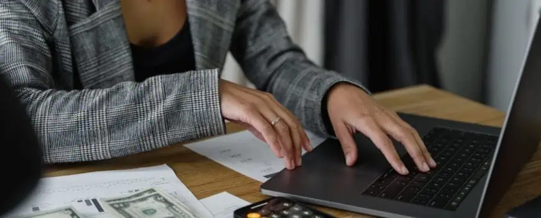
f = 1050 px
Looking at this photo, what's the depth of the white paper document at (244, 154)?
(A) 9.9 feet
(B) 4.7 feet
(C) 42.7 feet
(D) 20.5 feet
B
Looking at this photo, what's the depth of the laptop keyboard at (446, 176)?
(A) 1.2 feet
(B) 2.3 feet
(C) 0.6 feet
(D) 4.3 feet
D
